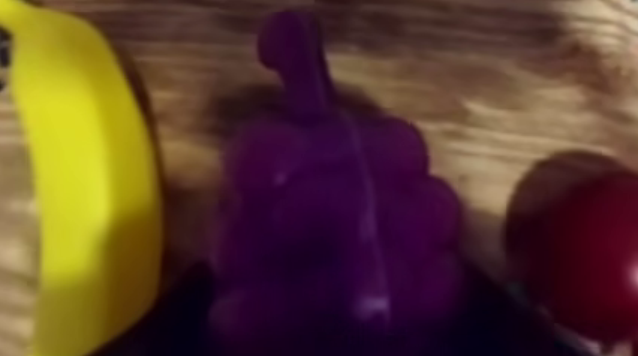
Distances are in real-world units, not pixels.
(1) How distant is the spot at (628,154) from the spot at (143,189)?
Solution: 13.9 cm
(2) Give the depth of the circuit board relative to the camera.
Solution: no circuit board in this image
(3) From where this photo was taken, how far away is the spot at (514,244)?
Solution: 15.5 cm
